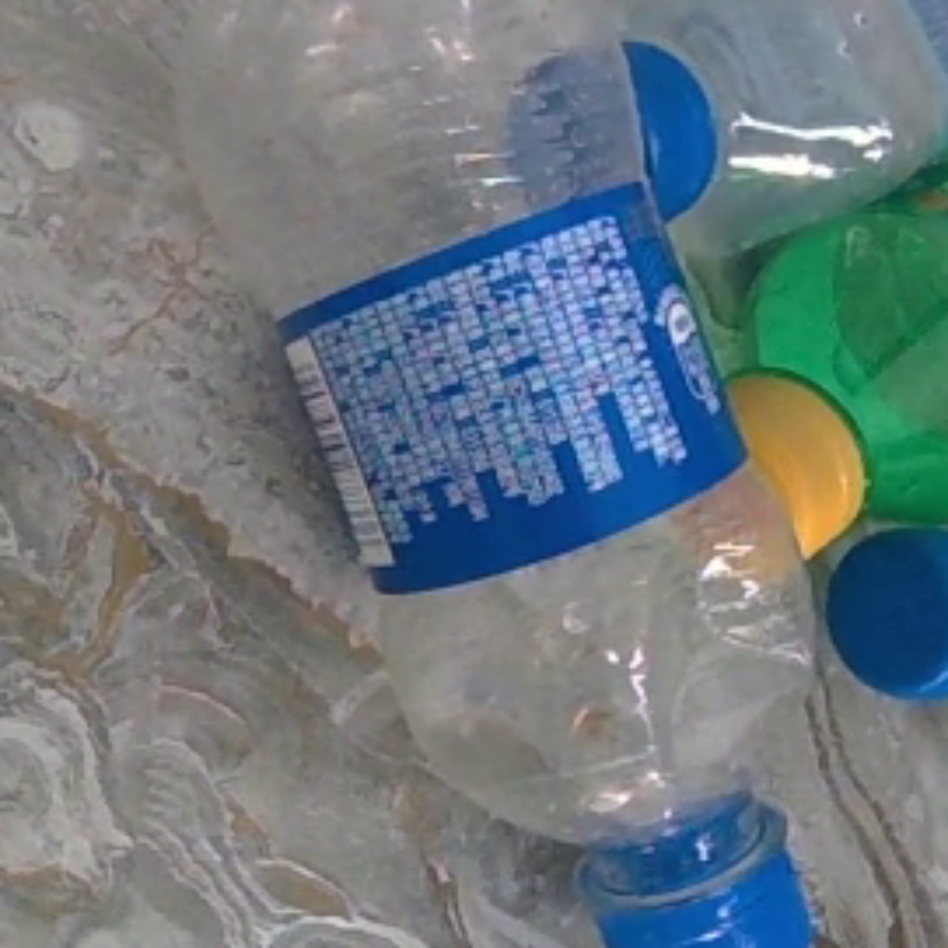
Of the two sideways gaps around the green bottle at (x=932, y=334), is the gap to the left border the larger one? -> yes
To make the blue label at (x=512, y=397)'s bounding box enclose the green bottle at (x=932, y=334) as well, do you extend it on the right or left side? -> right
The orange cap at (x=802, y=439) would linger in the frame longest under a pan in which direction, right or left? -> right
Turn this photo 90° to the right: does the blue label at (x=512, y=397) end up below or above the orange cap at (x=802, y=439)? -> above
